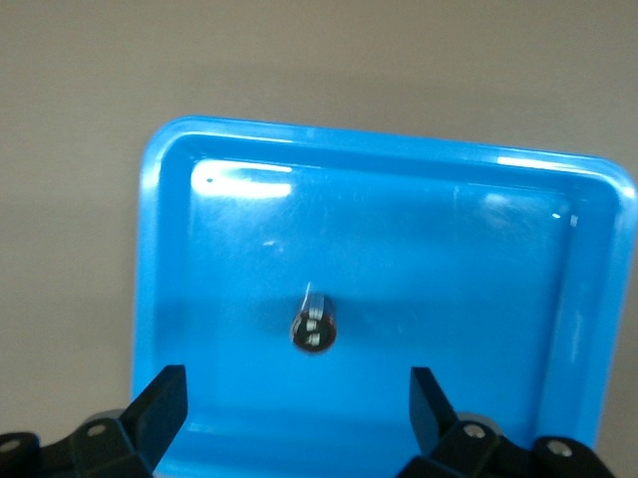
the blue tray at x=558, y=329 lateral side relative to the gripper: right
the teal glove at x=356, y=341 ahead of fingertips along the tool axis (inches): not in frame
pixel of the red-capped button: not in this picture
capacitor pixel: x=314, y=327
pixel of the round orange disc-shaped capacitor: no round orange disc-shaped capacitor in view
